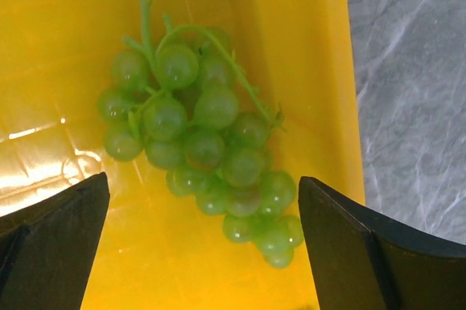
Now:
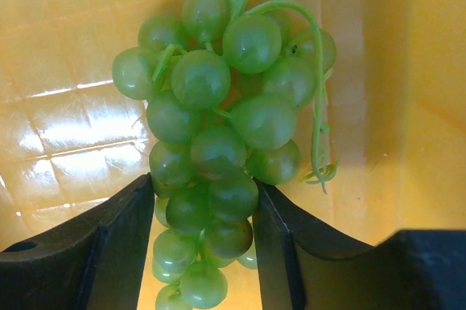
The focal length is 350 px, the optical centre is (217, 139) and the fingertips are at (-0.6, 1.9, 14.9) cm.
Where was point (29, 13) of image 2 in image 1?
out of view
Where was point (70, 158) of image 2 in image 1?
[7, 201]
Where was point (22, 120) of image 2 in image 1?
out of view
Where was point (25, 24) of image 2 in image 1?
out of view
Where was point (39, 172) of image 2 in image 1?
out of view
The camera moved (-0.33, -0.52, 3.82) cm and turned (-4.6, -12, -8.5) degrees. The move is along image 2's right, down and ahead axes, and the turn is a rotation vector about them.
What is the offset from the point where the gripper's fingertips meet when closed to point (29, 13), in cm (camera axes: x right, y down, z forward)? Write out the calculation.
In image 1: out of view, so can't triangulate
Depth ≈ 13.4 cm
Right of the camera = (x - centre x) × depth / focal length = (29 - 217) × 13.4 / 350 = -7.2 cm
Down from the camera = (y - centre y) × depth / focal length = (13 - 139) × 13.4 / 350 = -4.8 cm
Offset = (right, down, depth) - fingertips = (-7.2, -4.8, 13.4) - (-0.6, 1.9, 14.9) = (-6.6, -6.7, -1.5) cm
Between the fingers? no
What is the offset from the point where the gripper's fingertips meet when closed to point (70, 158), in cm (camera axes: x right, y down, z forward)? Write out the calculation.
In image 1: (7, 201)
Lens distortion: small, but the parallax is too slight for a reliable depth
Depth ≈ 16.1 cm
Right of the camera = (x - centre x) × depth / focal length = (70 - 217) × 16.1 / 350 = -6.8 cm
Down from the camera = (y - centre y) × depth / focal length = (158 - 139) × 16.1 / 350 = 0.9 cm
Offset = (right, down, depth) - fingertips = (-6.8, 0.9, 16.1) - (-0.6, 1.9, 14.9) = (-6.2, -1.0, 1.2) cm
Between the fingers? no
